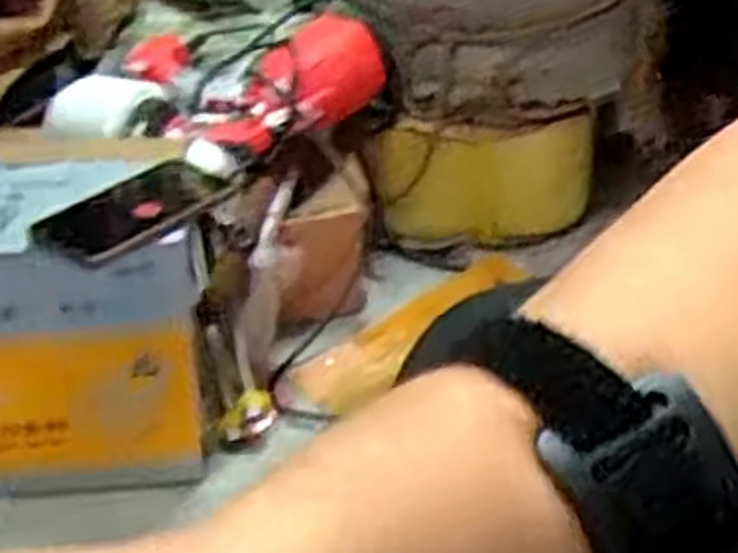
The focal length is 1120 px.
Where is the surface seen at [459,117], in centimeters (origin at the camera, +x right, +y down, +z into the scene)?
(9.8, -17.3, 120.9)

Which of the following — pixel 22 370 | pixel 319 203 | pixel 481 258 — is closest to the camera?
pixel 22 370

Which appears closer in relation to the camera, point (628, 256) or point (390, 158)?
point (628, 256)

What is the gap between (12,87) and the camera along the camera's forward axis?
48.71 inches

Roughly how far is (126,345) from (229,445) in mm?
163

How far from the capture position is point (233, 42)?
130.7cm

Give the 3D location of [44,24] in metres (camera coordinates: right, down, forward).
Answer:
(-0.363, -0.282, 1.243)

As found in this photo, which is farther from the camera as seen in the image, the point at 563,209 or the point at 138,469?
the point at 563,209

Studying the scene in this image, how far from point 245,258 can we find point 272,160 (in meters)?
0.13

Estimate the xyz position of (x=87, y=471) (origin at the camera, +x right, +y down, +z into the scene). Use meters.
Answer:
(-0.240, 0.166, 0.973)

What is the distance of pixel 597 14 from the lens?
1167 mm

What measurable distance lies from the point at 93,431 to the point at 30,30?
1.690 feet

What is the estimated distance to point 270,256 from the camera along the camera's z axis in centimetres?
106.2

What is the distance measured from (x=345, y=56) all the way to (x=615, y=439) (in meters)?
0.99

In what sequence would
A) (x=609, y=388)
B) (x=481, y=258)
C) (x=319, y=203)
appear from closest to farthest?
(x=609, y=388) → (x=319, y=203) → (x=481, y=258)

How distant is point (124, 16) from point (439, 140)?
450 mm

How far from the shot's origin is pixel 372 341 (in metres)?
1.15

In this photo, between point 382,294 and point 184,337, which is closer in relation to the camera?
point 184,337

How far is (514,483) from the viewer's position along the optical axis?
21.3 centimetres

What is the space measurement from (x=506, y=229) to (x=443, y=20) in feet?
0.84

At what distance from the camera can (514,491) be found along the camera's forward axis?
0.699 feet

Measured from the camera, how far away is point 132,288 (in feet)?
2.88

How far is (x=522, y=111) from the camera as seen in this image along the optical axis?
48.11 inches
